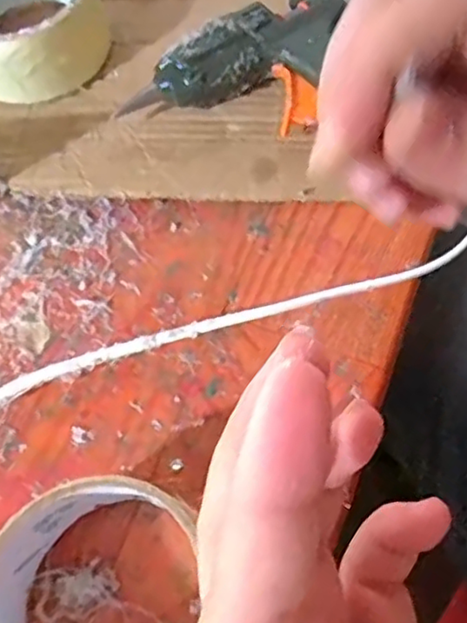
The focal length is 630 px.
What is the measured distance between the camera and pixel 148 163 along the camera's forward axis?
1.079 ft

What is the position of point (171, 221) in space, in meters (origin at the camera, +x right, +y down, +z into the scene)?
(-0.030, -0.046, 0.322)

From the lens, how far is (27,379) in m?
0.293

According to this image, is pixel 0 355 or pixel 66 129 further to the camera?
pixel 66 129

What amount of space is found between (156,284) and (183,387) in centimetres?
5.3

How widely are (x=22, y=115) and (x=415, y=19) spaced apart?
282 millimetres

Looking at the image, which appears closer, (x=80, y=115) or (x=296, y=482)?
(x=296, y=482)

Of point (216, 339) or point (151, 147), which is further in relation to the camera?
point (151, 147)

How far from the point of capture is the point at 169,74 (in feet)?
1.051

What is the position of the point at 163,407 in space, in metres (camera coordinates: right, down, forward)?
(-0.030, 0.042, 0.289)

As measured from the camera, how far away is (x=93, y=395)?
0.972 feet

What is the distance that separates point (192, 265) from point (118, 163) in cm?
6.9

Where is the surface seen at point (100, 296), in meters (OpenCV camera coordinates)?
(-0.062, -0.008, 0.312)

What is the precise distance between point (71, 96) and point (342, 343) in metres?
0.202

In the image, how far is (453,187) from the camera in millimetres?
132

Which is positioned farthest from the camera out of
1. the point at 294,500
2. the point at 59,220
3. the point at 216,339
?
the point at 59,220

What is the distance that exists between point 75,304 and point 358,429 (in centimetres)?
20.0

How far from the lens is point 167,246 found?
0.318 metres

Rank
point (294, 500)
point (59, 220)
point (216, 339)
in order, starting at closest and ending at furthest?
point (294, 500), point (216, 339), point (59, 220)

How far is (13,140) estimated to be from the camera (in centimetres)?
34.5

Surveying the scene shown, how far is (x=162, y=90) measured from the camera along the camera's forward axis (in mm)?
326

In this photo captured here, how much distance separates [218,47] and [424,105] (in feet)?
0.737

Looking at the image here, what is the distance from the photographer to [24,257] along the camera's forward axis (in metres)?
0.323
